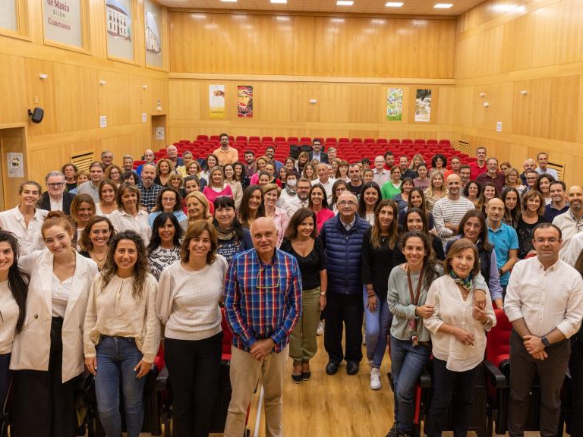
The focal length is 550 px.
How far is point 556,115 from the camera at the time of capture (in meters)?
12.6

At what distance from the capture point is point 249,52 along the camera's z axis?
67.5 ft

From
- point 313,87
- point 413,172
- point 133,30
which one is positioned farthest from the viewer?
point 313,87

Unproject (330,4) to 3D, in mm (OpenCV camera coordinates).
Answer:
(1349, -7338, 18846)

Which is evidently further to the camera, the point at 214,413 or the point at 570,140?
the point at 570,140

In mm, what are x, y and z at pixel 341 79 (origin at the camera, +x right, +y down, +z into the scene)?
(1867, -5214, 20524)

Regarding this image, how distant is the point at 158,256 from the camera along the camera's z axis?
15.8 ft

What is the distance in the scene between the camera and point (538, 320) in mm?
3746

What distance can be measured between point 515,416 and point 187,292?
2.50 meters

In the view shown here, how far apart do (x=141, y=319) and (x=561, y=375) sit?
2928mm

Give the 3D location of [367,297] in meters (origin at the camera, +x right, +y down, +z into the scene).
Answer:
(0.72, 0.74, 5.13)

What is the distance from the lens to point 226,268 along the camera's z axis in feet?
13.1

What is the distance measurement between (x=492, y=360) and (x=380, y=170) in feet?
20.6

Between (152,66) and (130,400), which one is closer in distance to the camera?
(130,400)

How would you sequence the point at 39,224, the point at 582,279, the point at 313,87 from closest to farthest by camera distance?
1. the point at 582,279
2. the point at 39,224
3. the point at 313,87

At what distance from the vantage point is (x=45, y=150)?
37.4 ft

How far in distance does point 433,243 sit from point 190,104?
17078 millimetres

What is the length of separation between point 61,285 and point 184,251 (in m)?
0.85

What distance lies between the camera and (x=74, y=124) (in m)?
12.8

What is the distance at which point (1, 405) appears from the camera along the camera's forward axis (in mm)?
3644

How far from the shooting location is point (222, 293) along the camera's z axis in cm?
389

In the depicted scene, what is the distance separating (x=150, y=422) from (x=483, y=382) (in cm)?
248

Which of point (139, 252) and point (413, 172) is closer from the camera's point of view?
point (139, 252)
